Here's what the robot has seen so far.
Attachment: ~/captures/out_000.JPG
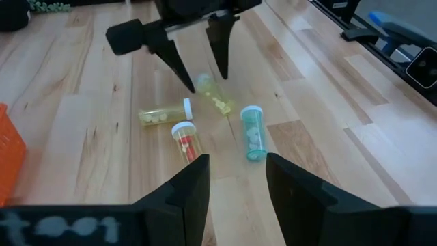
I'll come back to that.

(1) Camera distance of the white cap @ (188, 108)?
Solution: The white cap @ (188, 108) sits about 262mm away.
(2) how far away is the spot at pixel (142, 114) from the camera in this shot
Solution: Looks like 273mm.
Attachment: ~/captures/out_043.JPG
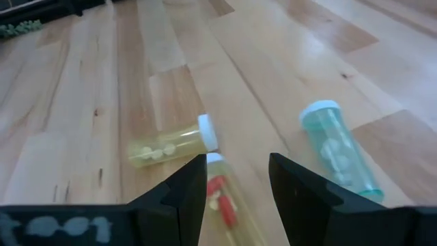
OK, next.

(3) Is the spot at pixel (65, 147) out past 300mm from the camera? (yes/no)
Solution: No
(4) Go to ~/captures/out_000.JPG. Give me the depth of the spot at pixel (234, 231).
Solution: Somewhere near 196mm.
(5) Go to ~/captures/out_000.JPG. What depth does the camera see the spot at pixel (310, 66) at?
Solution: Depth: 350mm.
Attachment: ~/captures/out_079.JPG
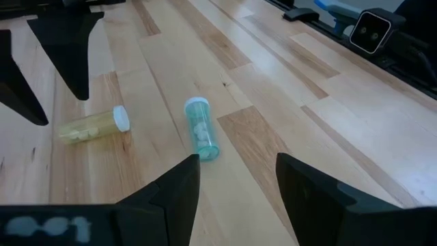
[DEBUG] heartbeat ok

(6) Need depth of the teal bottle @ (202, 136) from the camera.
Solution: It's 207mm away.
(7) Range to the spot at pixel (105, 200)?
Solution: The depth is 182mm.
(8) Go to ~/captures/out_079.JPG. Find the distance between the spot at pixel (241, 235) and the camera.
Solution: It's about 160mm away.
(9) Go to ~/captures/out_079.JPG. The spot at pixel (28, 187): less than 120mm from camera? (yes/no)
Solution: No
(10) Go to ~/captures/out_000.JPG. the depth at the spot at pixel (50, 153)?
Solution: 251mm or so.
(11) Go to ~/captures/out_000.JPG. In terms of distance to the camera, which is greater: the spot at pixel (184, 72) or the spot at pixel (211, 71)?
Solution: The spot at pixel (211, 71), I'd say.
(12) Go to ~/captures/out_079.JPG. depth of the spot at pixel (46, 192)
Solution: Looks like 188mm.
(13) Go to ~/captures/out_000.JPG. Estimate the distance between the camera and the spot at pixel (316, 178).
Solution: 77mm from the camera.
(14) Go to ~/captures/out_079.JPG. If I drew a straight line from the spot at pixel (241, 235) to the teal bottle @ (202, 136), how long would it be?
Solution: That's roughly 89mm.
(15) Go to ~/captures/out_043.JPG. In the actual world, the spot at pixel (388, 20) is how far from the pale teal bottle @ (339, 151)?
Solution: That's roughly 184mm.
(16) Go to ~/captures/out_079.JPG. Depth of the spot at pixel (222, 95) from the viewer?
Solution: That's 263mm.
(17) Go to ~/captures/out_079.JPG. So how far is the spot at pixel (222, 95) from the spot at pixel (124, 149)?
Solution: roughly 122mm
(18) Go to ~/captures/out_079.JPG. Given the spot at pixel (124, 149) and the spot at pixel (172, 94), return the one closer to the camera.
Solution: The spot at pixel (124, 149), by the look of it.
